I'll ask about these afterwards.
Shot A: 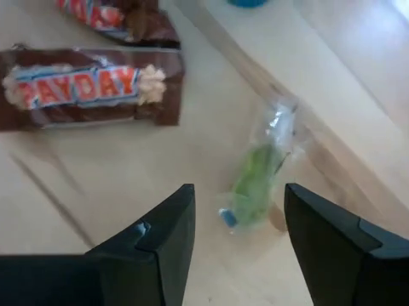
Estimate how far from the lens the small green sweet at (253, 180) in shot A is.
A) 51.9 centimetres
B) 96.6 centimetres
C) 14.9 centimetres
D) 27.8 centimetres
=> C
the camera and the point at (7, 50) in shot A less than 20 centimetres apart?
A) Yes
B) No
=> A
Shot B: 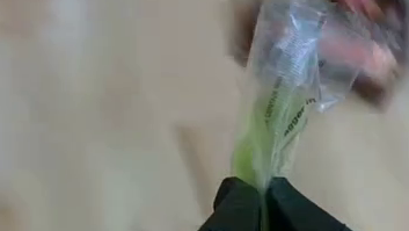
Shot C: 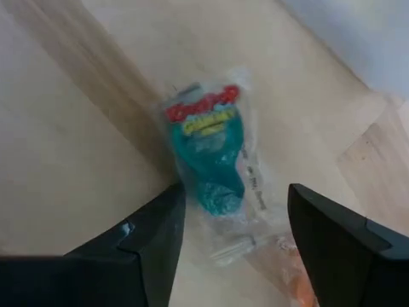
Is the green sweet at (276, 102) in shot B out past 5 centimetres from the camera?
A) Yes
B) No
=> A
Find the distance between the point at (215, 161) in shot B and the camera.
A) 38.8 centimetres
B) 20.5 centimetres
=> B
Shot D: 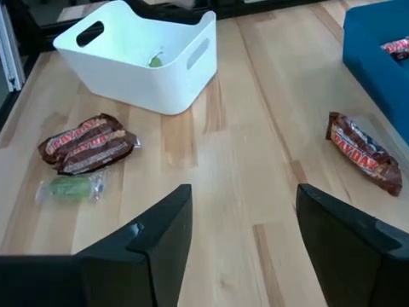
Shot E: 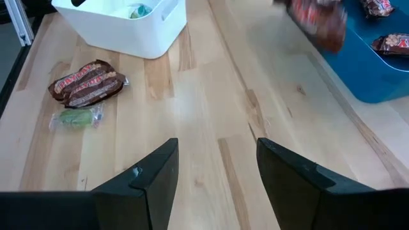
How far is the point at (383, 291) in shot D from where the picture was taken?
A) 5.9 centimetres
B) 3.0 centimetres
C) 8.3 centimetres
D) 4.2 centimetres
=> A
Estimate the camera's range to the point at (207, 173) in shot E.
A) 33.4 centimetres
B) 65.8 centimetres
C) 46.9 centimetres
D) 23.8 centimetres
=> D
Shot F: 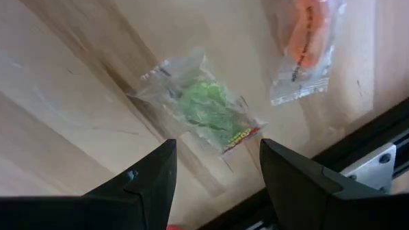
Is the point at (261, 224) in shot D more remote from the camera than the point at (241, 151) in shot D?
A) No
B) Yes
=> A
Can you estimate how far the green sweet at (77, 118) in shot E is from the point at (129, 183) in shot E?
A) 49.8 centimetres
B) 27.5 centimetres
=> B
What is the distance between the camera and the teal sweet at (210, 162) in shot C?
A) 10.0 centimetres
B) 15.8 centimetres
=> A
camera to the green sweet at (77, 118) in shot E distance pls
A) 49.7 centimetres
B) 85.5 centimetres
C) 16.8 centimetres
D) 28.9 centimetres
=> D
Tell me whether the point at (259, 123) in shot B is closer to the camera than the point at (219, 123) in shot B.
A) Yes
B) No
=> A
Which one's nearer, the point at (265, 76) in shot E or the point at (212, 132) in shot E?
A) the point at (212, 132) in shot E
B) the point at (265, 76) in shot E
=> A
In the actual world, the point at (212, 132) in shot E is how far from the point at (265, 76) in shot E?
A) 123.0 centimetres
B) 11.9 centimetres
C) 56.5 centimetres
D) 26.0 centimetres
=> B
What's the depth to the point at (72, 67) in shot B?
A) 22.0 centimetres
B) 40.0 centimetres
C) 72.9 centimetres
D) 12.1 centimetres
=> A
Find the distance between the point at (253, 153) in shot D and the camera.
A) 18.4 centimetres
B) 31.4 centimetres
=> B
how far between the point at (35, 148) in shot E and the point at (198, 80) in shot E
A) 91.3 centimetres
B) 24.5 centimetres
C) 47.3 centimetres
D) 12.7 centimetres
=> B
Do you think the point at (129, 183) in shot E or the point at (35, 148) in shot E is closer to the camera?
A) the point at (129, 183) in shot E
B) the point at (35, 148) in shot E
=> A
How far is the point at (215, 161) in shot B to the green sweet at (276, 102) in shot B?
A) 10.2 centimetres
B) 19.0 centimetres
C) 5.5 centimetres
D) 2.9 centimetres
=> A
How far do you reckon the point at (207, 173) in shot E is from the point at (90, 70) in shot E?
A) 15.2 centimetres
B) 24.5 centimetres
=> B
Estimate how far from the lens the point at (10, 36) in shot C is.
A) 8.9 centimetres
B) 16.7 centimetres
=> A
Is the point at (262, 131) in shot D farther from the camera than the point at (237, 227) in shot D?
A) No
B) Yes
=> B
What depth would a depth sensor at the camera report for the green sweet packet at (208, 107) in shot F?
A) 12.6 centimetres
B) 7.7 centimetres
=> A
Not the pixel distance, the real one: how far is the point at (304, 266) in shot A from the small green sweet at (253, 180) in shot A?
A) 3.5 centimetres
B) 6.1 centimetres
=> B
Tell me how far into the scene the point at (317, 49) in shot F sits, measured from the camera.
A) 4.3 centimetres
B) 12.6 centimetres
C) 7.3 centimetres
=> B
